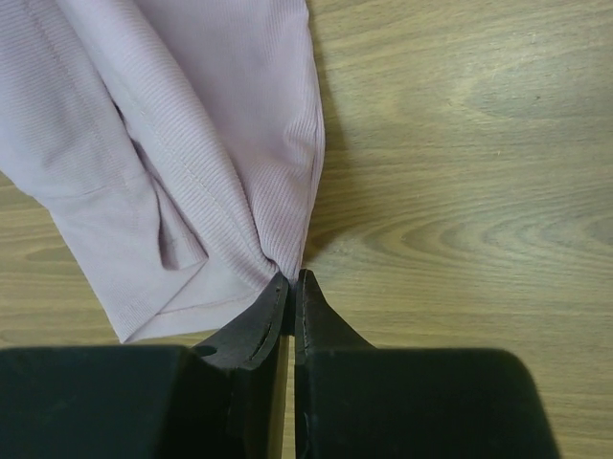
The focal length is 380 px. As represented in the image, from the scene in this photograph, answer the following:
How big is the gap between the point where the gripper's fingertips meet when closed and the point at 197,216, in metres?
0.056

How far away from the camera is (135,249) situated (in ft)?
0.763

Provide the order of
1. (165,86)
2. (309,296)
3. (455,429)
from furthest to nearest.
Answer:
(165,86), (309,296), (455,429)

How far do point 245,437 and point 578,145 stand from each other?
0.190 metres

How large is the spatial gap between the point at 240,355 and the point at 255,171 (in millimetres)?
110

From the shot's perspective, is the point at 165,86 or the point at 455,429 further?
the point at 165,86

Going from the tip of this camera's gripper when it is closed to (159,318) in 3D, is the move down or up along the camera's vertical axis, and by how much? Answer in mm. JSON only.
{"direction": "down", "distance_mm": 39}

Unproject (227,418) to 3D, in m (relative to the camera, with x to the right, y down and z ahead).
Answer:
(-0.011, 0.025, 0.050)

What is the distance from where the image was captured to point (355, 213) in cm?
20.8

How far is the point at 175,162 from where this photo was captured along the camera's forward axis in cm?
17.0

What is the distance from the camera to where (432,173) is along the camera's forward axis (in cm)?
19.2

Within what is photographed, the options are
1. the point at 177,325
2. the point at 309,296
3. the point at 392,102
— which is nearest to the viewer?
the point at 309,296

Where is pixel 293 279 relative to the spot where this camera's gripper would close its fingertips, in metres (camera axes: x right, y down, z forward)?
(0.000, -0.002, -0.013)

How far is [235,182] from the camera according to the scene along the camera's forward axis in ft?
0.539

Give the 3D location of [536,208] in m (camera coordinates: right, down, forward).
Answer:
(0.112, -0.011, 0.184)

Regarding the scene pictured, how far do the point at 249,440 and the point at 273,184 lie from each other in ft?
0.387

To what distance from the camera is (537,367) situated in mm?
206

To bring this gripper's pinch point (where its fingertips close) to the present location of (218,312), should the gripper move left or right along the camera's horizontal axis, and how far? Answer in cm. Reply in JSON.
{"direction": "left", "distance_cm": 5.2}

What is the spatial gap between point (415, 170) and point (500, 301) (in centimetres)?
8.4

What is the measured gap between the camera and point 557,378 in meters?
0.205

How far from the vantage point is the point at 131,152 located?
212mm

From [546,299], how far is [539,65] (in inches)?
4.53

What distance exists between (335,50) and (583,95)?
4.53 inches

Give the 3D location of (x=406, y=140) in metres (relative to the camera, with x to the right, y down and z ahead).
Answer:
(0.050, -0.047, 0.191)

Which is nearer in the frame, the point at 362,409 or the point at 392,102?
the point at 362,409

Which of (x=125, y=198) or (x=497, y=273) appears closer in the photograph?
(x=497, y=273)

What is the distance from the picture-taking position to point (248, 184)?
166 millimetres
